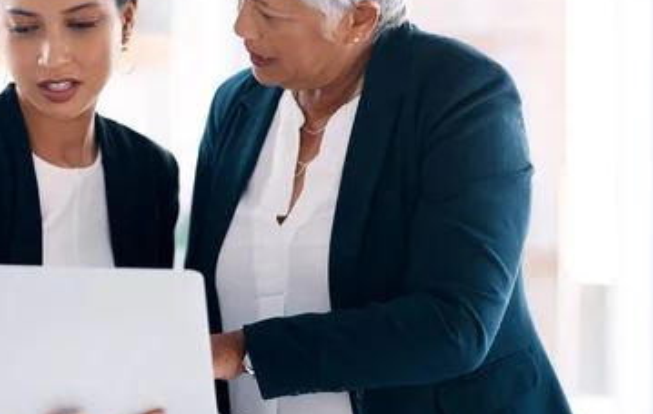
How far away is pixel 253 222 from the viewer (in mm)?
1882

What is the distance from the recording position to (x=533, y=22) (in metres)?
3.59

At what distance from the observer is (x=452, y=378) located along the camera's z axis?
1.78 m

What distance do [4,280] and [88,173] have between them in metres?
0.36

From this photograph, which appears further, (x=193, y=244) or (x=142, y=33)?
(x=142, y=33)

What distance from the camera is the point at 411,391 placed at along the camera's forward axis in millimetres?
1777

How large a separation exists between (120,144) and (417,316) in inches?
19.5

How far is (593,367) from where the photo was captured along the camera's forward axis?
11.9 ft

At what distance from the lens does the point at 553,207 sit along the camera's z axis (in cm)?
360

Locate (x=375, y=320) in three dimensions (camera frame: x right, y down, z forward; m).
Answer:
(0.06, 0.13, 1.67)

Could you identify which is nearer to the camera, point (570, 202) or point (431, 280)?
point (431, 280)

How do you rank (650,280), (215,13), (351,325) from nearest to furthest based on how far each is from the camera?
(351,325) → (650,280) → (215,13)

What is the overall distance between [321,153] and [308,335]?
0.29 meters

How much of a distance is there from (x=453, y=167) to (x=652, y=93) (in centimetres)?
178

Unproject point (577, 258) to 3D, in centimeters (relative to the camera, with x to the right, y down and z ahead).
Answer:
(63, 13, 359)

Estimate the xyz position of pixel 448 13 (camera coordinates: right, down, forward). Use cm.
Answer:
(32, -50, 367)

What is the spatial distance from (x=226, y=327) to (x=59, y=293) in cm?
43

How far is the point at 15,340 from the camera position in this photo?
153 cm

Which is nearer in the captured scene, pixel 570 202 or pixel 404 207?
pixel 404 207

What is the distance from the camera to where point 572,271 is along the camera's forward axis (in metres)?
3.60

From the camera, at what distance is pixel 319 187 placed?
1843 mm

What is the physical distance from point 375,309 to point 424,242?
4.1 inches

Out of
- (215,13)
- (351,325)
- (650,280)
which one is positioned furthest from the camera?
(215,13)
